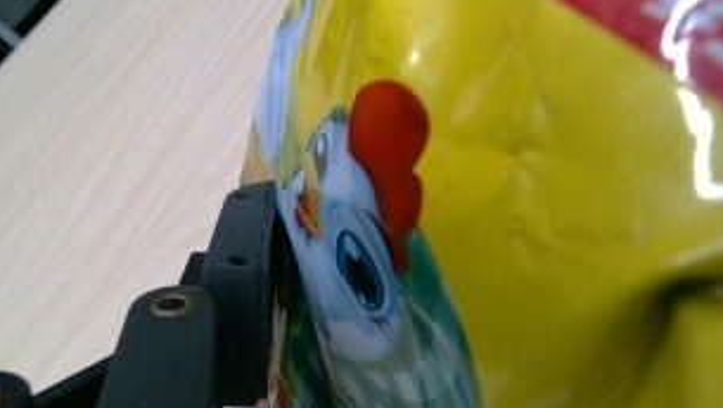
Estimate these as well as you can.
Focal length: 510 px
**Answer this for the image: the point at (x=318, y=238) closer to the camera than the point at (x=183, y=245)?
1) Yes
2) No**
1

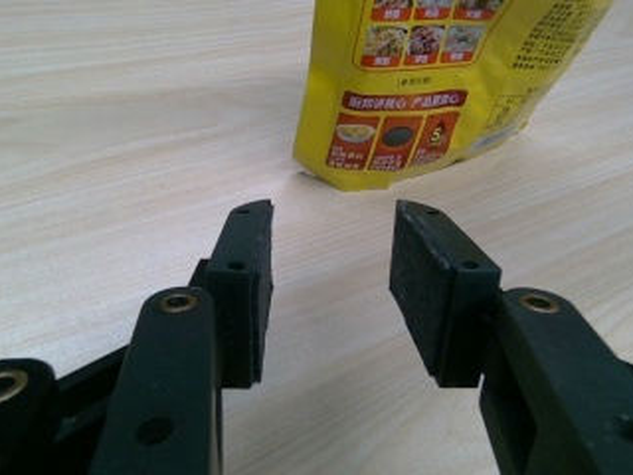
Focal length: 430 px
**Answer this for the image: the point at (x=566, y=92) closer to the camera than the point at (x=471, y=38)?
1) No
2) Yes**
1

